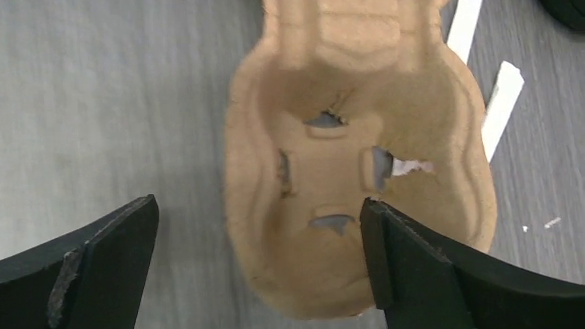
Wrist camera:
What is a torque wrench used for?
A torque wrench is used to tighten a bolt or nut to a set amount of torque.
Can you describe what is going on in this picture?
Two dark gripper fingers reach in from the lower corners, on either side of a brown, tray-like object with a rounded end and several openings in its base. White strips lie beside it on a grey surface. Part of a black object shows in the top right corner.
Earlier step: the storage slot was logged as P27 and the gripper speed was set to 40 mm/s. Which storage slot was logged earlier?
The storage slot logged earlier was P27.
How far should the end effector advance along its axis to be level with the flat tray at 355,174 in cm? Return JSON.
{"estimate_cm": 3.0}
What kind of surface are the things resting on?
They are resting on a grey surface with a wood-grain look.
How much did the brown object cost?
The photo doesn't show what the brown object cost, so I can't tell.
